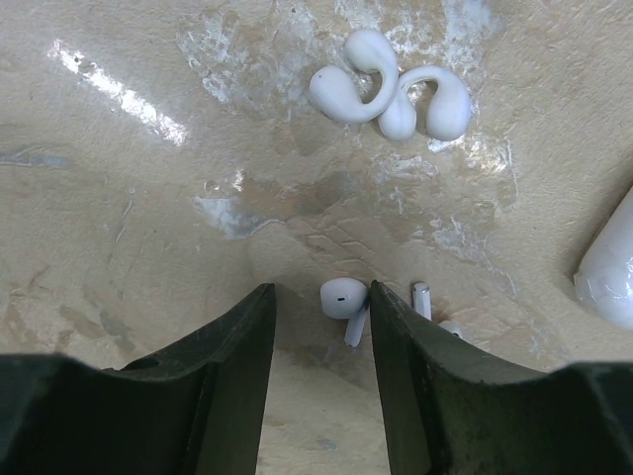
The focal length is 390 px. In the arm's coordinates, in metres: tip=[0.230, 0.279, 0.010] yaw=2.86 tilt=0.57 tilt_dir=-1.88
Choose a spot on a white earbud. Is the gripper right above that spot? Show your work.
White earbud: pixel (343, 294)
Going straight down, the gripper lands at: (320, 290)
Error right in the picture ≈ 0.009 m
Error up in the picture ≈ -0.001 m
Picture right, in the arm's axes = (cos(yaw), sin(yaw)) = (cos(2.86), sin(2.86)) = (-0.961, 0.278)
Picture up, in the arm's axes = (-sin(yaw), cos(yaw)) = (-0.278, -0.961)
Move = error right · picture right + error up · picture up = 0.009 · (-0.961, 0.278) + (-0.001) · (-0.278, -0.961) = (-0.008, 0.003) m
New position = tip + move = (0.230, 0.279) + (-0.008, 0.003) = (0.222, 0.282) m
Distance to move = √((-0.008)² + 0.003²) = 0.009 m
Lined up (within 0.02 m)? 0.009 < 0.02, so yes
